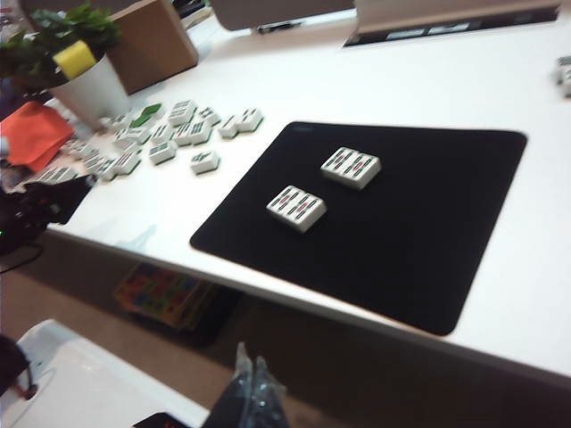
- farther object (point x=532, y=356 | point x=2, y=295): point x=2, y=295
- white plant pot pixel: x=89, y=89
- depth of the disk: not in frame
